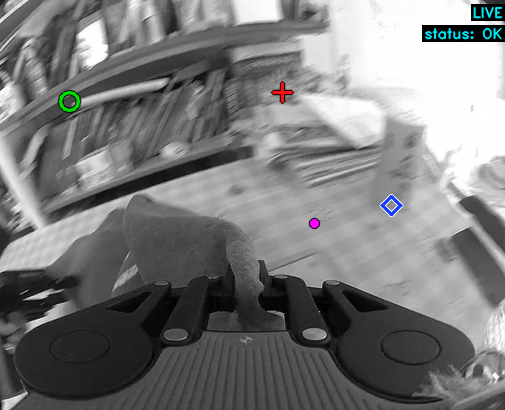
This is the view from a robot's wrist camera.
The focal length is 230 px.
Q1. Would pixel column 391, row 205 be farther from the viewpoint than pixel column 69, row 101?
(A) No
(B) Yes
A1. A

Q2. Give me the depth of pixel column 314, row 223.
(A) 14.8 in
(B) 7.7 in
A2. A

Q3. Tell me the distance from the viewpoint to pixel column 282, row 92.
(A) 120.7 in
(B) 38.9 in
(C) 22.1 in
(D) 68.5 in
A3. C

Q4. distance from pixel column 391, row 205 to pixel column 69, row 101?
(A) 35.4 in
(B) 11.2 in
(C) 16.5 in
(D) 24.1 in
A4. A

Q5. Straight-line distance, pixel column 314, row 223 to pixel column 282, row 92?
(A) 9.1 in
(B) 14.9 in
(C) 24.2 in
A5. B

